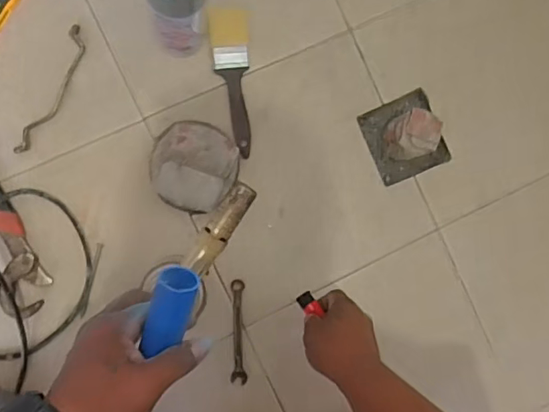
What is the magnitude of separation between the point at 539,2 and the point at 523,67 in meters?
0.10

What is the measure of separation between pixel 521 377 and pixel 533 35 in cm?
49.6

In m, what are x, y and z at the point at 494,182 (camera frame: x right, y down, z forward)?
(0.311, -0.033, 0.738)

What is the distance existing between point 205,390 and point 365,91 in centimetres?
45.6

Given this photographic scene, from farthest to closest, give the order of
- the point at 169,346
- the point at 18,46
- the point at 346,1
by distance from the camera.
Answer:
the point at 346,1 > the point at 18,46 > the point at 169,346

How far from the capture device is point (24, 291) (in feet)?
2.11

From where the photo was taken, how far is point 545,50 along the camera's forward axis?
760 mm

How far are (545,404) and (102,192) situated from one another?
688 mm

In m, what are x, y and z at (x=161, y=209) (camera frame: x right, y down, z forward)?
(-0.146, 0.004, 0.670)

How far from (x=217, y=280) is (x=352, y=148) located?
0.26m

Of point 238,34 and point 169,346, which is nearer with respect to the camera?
point 169,346

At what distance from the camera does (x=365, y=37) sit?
72.4cm

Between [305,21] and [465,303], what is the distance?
45.2 cm

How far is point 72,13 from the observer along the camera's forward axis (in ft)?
2.14

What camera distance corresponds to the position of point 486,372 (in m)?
0.74

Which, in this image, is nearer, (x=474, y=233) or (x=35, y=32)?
(x=35, y=32)

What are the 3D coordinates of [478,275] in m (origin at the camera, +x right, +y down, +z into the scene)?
(0.289, 0.098, 0.741)

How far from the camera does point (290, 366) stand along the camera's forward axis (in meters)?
0.70

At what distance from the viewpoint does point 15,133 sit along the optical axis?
641 millimetres

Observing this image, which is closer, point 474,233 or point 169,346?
point 169,346

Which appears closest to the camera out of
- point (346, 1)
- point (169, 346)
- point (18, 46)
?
point (169, 346)

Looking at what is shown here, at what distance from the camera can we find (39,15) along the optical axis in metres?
0.64

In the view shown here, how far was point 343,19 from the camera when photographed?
716 millimetres
